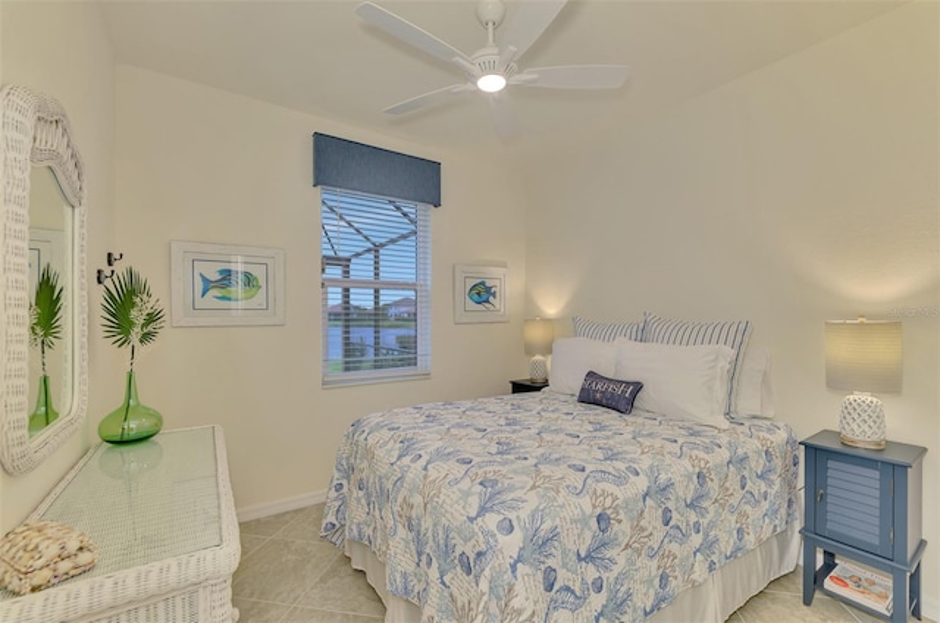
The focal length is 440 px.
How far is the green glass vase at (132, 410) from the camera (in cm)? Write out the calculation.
Edges: (134, 372), (99, 437)
Physical size ≈ 30.4 cm
Apparent size = √((134 − 99)² + (437 − 372)²) = 74 px
Depth = focal length × physical size / apparent size = 440 × 30.4 / 74 = 180.8 cm
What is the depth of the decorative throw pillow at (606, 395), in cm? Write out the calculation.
Edges: (581, 383), (636, 398)
Physical size ≈ 32.3 cm
Apparent size = √((636 − 581)² + (398 − 383)²) = 57 px
Depth = focal length × physical size / apparent size = 440 × 32.3 / 57 = 249.3 cm
